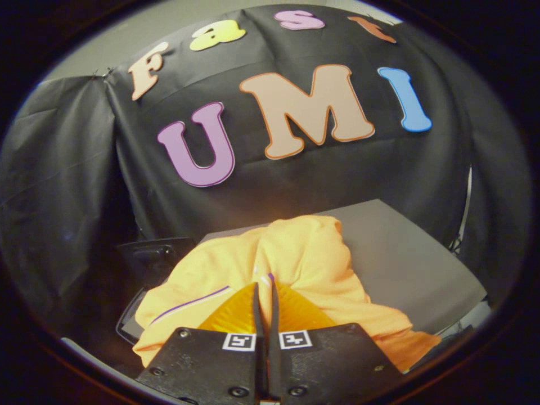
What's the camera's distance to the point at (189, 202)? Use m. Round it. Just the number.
0.66

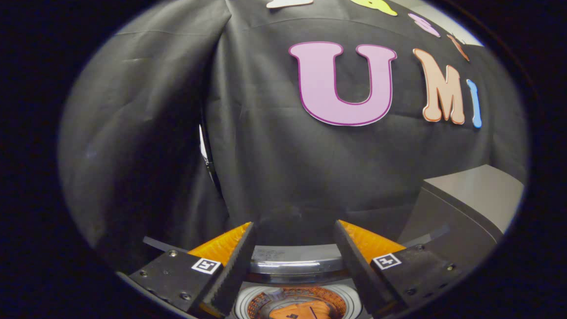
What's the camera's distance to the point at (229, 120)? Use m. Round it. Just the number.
0.35

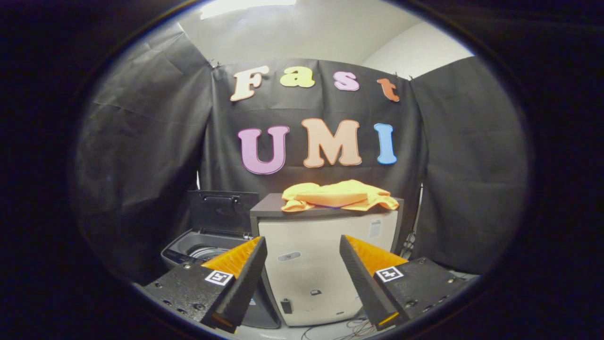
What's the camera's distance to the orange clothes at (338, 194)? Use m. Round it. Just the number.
0.32

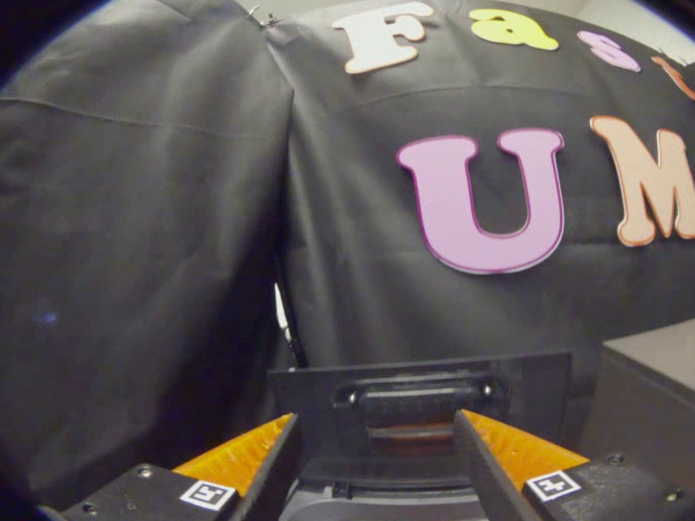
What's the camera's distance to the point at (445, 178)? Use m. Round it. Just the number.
0.53

